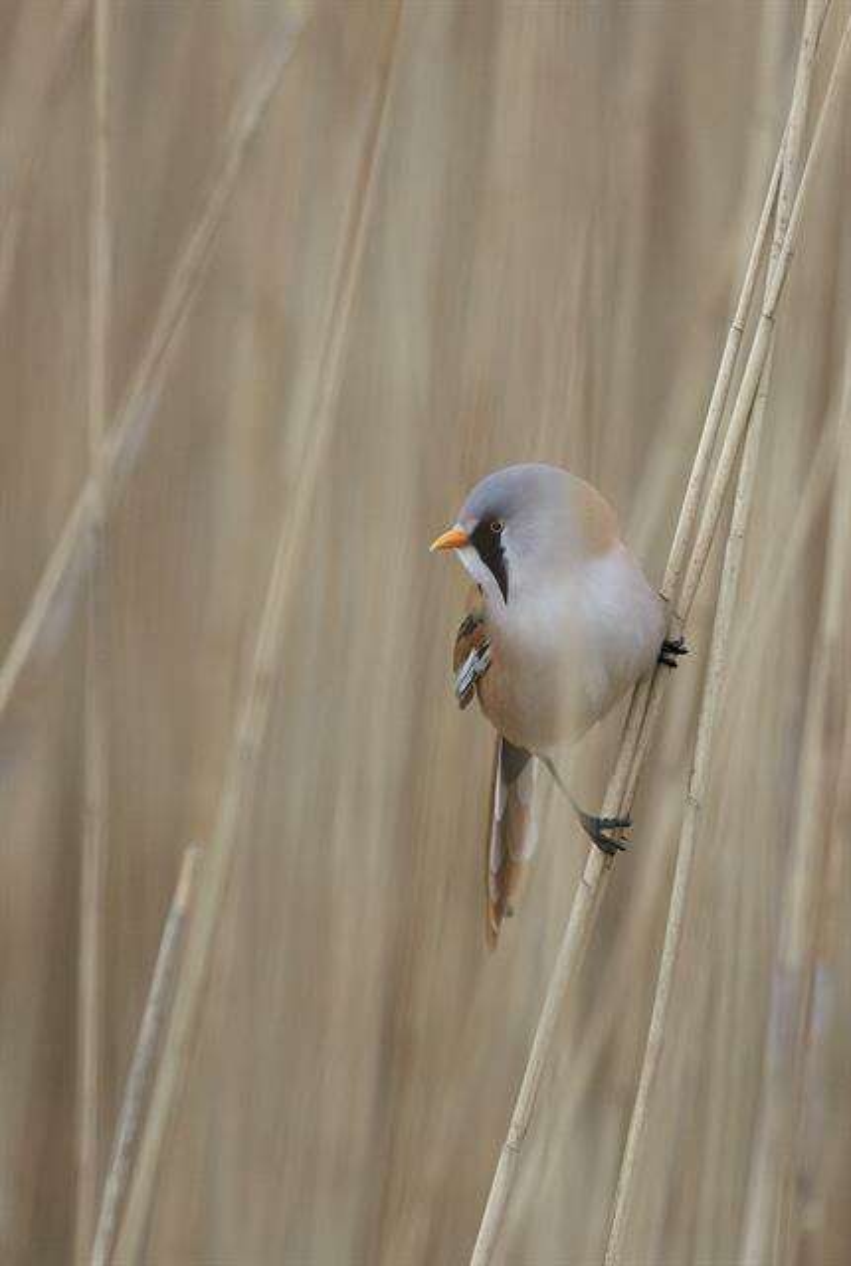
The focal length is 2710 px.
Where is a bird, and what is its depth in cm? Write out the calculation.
Location: (547, 645)
Opposite edges: (491, 946), (555, 467)
Span in the image = √((555 − 491)² + (946 − 467)²) = 483 px
True span ≈ 12.2 cm
Distance = focal length × true span ÷ span in the image = 2710 × 12.2 ÷ 483 = 68.5 cm
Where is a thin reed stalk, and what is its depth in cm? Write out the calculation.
Location: (715, 673)
Opposite edges: (616, 1257), (824, 0)
Span in the image = √((824 − 616)² + (1257 − 0)²) = 1274 px
True span ≈ 28.8 cm
Distance = focal length × true span ÷ span in the image = 2710 × 28.8 ÷ 1274 = 61.3 cm
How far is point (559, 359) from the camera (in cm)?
72.4
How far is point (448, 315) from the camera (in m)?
0.802
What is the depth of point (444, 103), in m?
0.833
